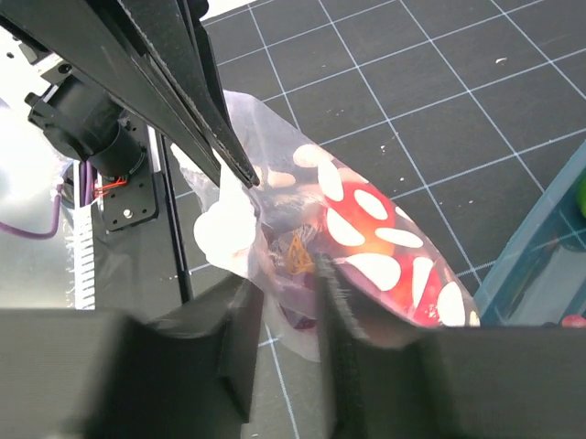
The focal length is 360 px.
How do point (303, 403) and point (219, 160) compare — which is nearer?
point (219, 160)

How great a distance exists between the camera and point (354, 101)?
0.473 meters

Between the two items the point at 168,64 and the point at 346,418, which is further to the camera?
the point at 168,64

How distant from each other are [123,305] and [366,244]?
0.344 metres

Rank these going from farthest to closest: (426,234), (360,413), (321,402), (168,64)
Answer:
(426,234) → (321,402) → (168,64) → (360,413)

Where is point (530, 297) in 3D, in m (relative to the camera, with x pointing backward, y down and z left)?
(-0.338, 0.075, -0.225)

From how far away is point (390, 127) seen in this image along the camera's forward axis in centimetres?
44.6

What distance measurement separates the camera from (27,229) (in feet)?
1.568

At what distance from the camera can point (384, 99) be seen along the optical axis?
1.529 feet

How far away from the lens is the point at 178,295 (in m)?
0.399

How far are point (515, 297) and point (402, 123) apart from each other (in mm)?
235

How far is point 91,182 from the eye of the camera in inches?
19.39

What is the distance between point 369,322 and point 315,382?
296mm

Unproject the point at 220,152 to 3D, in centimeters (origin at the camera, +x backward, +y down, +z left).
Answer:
(-13.8, -2.6, 2.8)

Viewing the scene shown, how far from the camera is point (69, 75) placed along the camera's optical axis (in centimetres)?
35.9

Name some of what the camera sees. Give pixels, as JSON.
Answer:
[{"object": "red tomato", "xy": [341, 227]}]

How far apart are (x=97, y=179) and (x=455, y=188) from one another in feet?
1.514

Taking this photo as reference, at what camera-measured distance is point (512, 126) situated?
417mm
